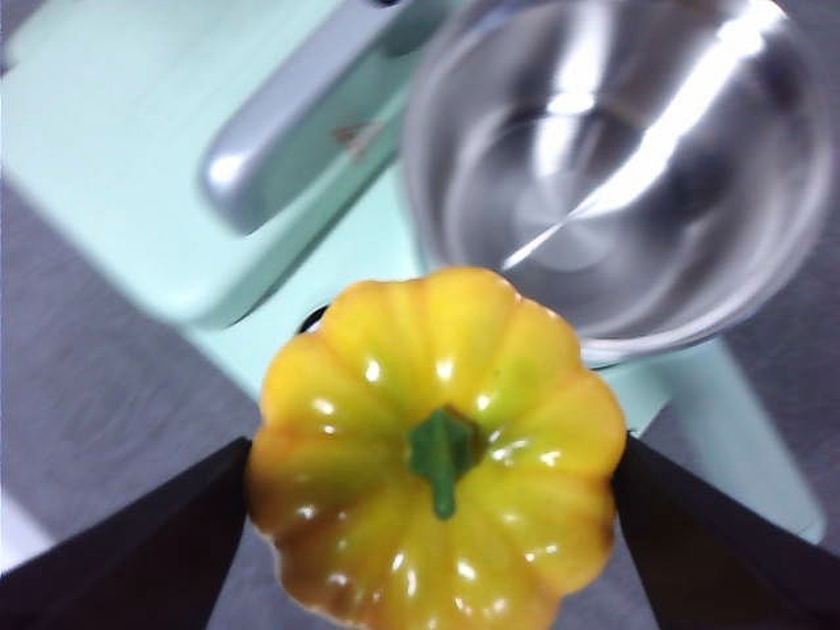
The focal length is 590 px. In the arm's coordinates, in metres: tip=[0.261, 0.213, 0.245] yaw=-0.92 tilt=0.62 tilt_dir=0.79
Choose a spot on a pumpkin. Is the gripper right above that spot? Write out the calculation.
Pumpkin: pixel (439, 445)
Spot straight below the gripper: (435, 455)
Offset right in the image ≈ 0.003 m
Offset up in the image ≈ 0.001 m
Image right, in the arm's axes = (cos(yaw), sin(yaw)) = (cos(-0.92), sin(-0.92)) = (0.606, -0.796)
Image up, in the arm's axes = (-sin(yaw), cos(yaw)) = (0.796, 0.606)
Move = offset right * image right + offset up * image up = 0.003 * (0.606, -0.796) + 0.001 * (0.796, 0.606) = (0.003, -0.002) m
Target = tip + move = (0.261, 0.213) + (0.003, -0.002) = (0.264, 0.211) m
Distance to move = sqrt(0.003^2 + (-0.002)^2) = 0.004 m
Lined up (within 0.02 m)? 0.004 < 0.02, so yes
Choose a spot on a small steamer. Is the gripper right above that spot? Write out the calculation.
Small steamer: pixel (618, 158)
Spot straight below the gripper: (435, 455)
Offset right in the image ≈ 0.076 m
Offset up in the image ≈ 0.139 m
Image right, in the arm's axes = (cos(yaw), sin(yaw)) = (cos(-0.92), sin(-0.92)) = (0.606, -0.796)
Image up, in the arm's axes = (-sin(yaw), cos(yaw)) = (0.796, 0.606)
Move = offset right * image right + offset up * image up = 0.076 * (0.606, -0.796) + 0.139 * (0.796, 0.606) = (0.157, 0.024) m
Target = tip + move = (0.261, 0.213) + (0.157, 0.024) = (0.418, 0.237) m
Distance to move = sqrt(0.157^2 + 0.024^2) = 0.159 m
Lined up (within 0.02 m)? 0.159 >= 0.02, so no
